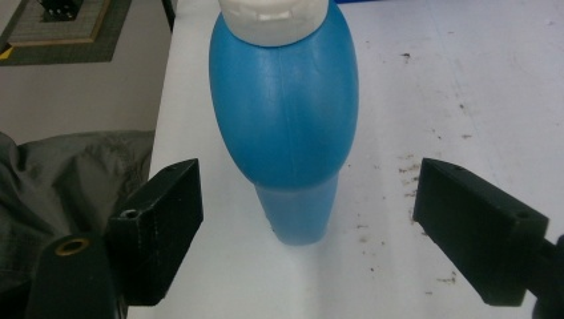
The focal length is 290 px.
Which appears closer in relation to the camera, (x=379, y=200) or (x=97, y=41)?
(x=379, y=200)

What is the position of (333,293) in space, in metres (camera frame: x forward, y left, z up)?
(0.208, -0.038, -0.096)

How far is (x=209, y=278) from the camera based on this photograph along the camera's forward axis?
22.0 centimetres

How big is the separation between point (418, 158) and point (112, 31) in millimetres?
1506

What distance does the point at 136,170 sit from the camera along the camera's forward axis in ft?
1.458

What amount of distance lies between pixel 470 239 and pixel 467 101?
23.6cm

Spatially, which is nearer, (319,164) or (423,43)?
(319,164)

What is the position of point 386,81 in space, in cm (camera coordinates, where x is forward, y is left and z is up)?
(28.1, -10.3, 7.6)

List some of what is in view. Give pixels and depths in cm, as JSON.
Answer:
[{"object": "bottle", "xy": [285, 113], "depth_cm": 9.5}]

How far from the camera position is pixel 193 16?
34.7 cm

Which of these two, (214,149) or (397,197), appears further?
(214,149)

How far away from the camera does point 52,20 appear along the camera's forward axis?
1322 millimetres

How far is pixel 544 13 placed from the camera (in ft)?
0.981

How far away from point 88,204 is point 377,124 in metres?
0.401

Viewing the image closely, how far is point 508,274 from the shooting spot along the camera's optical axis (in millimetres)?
67

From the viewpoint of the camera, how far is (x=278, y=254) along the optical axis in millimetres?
223

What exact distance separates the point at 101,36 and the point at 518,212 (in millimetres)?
1611

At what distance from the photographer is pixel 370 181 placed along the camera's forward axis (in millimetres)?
240
